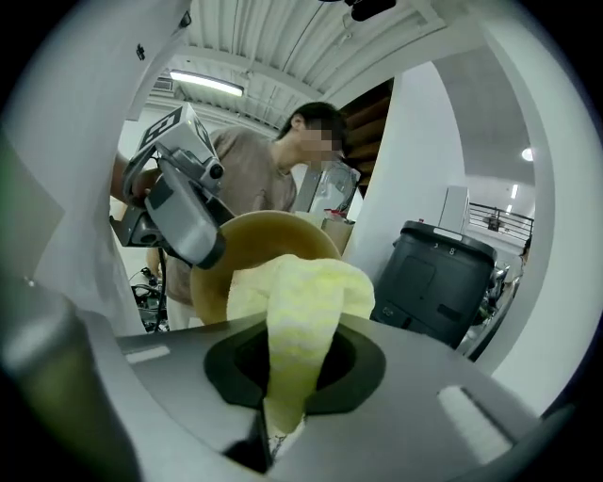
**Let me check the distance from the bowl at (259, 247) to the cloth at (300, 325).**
Approximately 65 mm

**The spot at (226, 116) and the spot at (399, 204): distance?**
Approximately 3250 mm

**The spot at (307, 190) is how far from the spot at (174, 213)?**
Approximately 1724 mm

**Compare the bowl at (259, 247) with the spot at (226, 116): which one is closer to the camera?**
The bowl at (259, 247)

